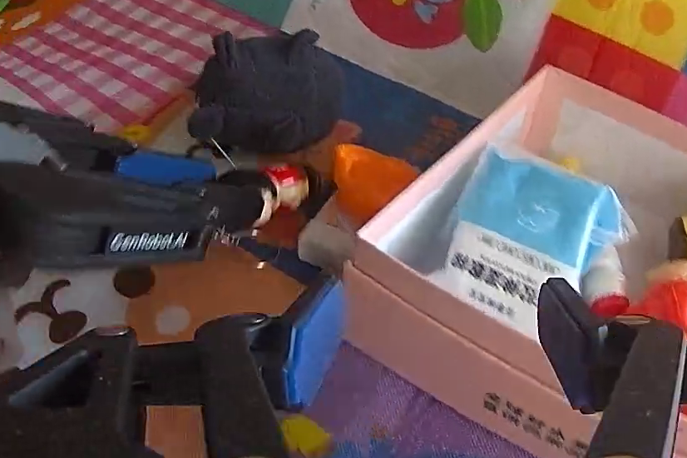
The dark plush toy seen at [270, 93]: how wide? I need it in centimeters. 8.7
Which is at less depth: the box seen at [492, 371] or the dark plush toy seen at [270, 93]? box
